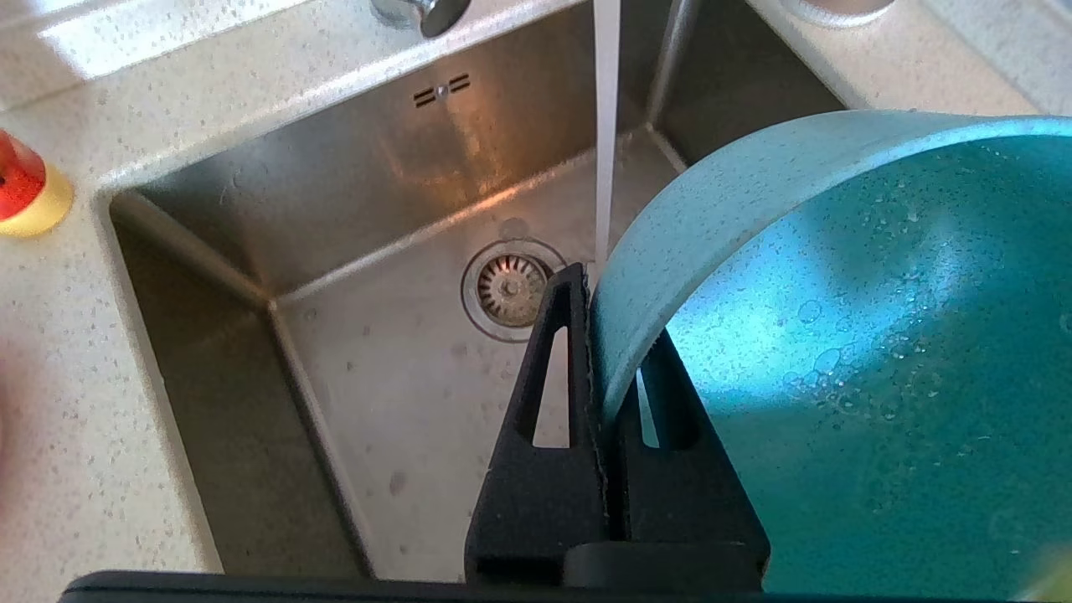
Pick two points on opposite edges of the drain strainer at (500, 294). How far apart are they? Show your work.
Real size ≈ 11.2 cm
Edges: (482, 331), (529, 239)
Size in the image = sqrt((529 - 482)^2 + (331 - 239)^2) = 103 px
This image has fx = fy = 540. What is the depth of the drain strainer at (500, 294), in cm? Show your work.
Depth = focal length * real size / size in the image = 540 * 11.2 / 103 = 58.7 cm
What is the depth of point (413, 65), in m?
0.408
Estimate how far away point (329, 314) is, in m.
0.547
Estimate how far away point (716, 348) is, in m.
0.154
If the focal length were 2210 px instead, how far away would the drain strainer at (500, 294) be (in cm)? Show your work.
Depth = focal length * real size / size in the image = 2210 * 11.2 / 103 = 240.3 cm
